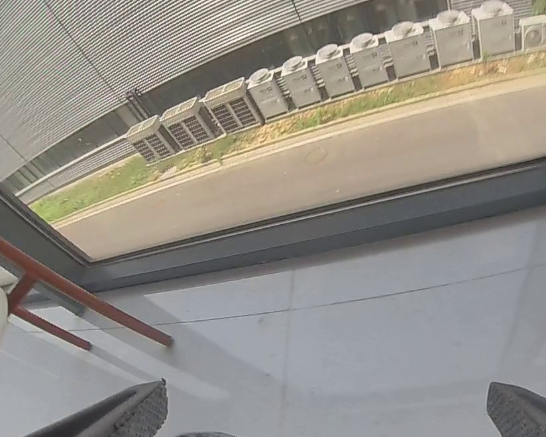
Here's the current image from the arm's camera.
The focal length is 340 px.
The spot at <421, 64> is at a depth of 51cm.
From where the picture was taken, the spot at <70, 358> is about 98cm away.
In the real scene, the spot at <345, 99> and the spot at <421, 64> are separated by 15cm, point to point.
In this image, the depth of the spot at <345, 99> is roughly 59cm.
